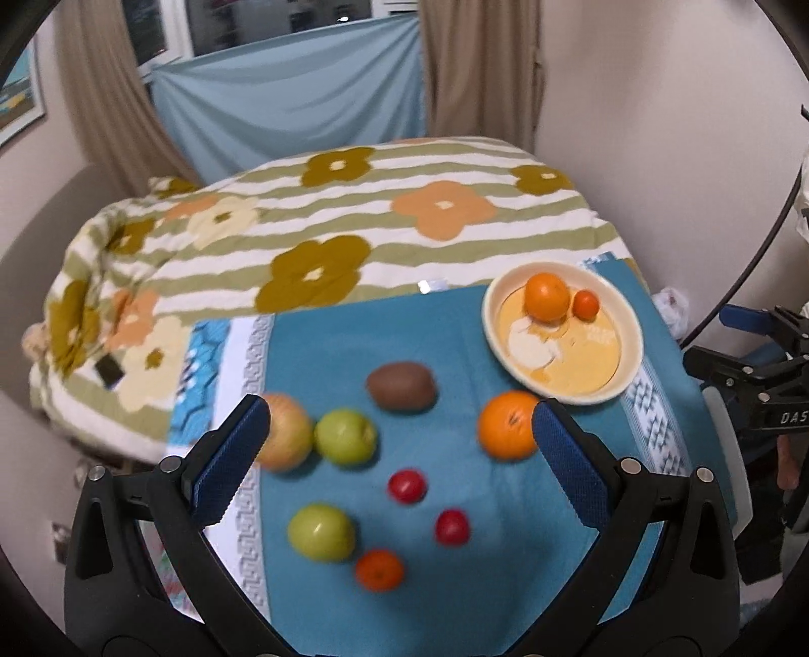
Query: If the frame were rotated by two half-turns, where would the small mandarin seen at (585, 304) sit relative to the yellowish apple, right or left?
Result: Right.
Query: If you walked around to the far side and faced the camera, would the yellowish apple be on your left or right relative to the small mandarin seen at (585, 304)?
Result: Right.
Query: If pixel rows were numbered from the bottom of the photo upward, which of the yellowish apple or the small mandarin seen at (585, 304) would sit on a lower-numbered row?
Result: The yellowish apple.
